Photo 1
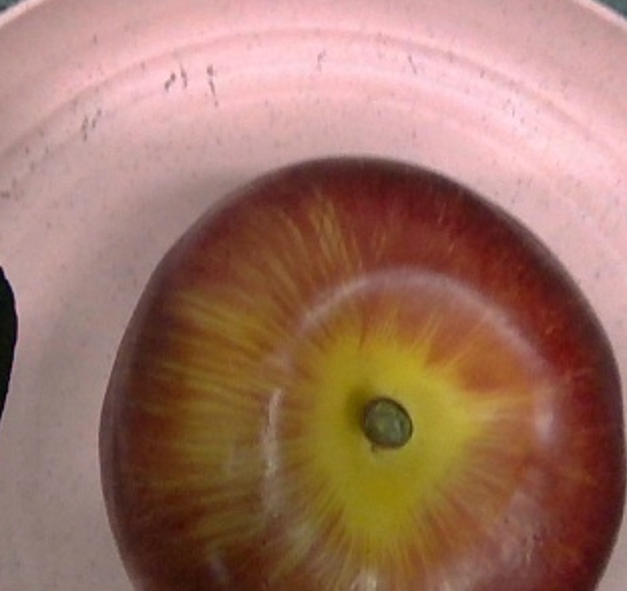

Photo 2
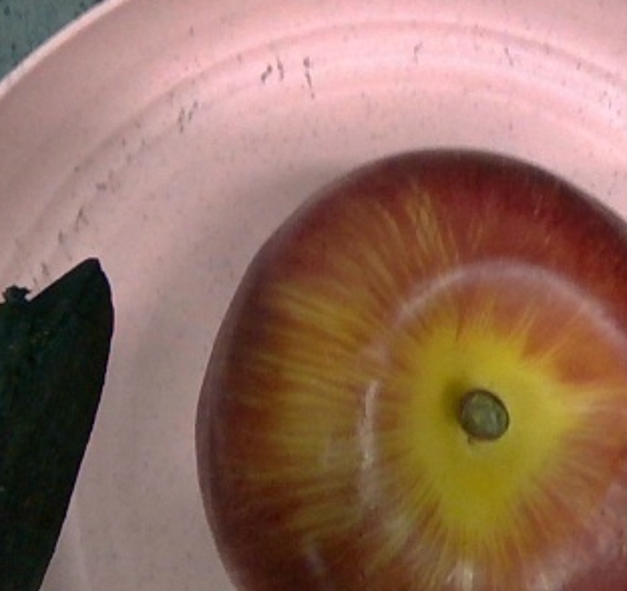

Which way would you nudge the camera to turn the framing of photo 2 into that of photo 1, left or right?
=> right
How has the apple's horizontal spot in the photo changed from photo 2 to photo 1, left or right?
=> left
